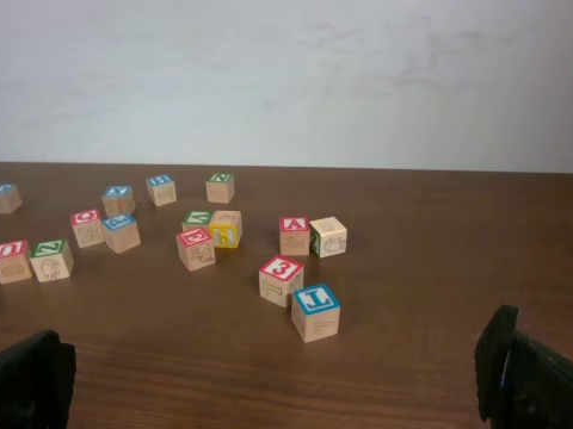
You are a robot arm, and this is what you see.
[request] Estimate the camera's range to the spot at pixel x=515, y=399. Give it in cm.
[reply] 8.4 cm
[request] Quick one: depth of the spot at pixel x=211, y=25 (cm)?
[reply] 53.1 cm
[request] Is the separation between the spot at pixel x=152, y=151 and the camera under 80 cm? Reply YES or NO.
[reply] YES
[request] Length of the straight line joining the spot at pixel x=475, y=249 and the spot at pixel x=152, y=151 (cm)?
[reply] 49.3 cm
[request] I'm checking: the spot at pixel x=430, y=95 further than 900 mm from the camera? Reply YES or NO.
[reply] NO
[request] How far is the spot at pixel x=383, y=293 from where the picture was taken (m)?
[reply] 0.368 m
